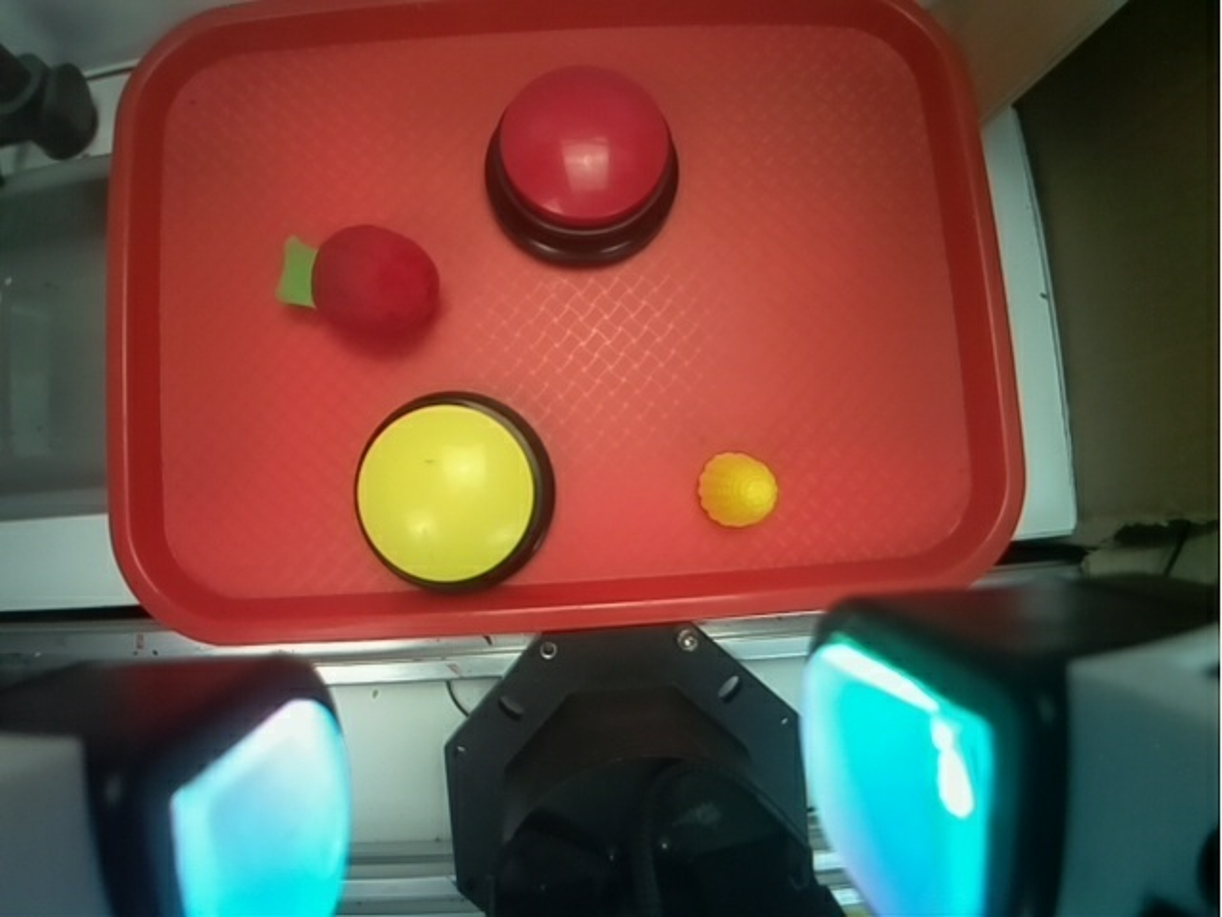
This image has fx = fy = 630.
I want to know how far the strawberry is from the camera. Report lengths in centimetres. Return JSON.
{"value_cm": 23.1}

Check whether the yellow button near (x=449, y=493) measures more than 10 centimeters from side to side. Return JSON.
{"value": false}

need distance the strawberry near (x=375, y=281) to the red tray near (x=575, y=583)
Report lengths in centimetres. Return JSON.
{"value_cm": 14.7}

Can you tell how far the red tray is from the camera in centimetres? Return JSON.
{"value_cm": 27.4}

What's the depth to the red button near (x=579, y=155) in centimetres? Return JSON.
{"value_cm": 24.8}

How far would I have to move to get from the yellow button near (x=449, y=493) to the small yellow cone near (x=736, y=490) in a straight line in centimetres? Return JSON.
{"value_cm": 11.1}

